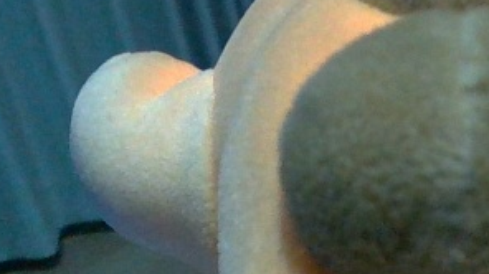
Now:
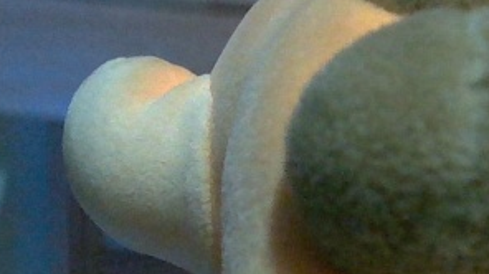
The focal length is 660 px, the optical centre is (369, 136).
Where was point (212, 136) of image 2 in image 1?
moved
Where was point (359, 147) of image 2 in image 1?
moved
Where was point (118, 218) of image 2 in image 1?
moved
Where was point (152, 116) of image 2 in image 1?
moved
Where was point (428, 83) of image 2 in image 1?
moved
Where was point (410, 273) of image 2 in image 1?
on the gripper
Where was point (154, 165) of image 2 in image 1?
moved
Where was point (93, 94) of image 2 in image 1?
moved
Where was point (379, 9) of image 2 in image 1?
moved
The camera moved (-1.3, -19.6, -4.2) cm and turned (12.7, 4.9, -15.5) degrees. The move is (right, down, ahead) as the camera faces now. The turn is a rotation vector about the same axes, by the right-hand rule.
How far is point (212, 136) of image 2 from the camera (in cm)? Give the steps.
Same point in image 1: it moved, so can't triangulate
Depth ≈ 12.5 cm
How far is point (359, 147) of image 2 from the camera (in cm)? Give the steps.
Same point in image 1: it moved, so can't triangulate
Depth ≈ 6.0 cm
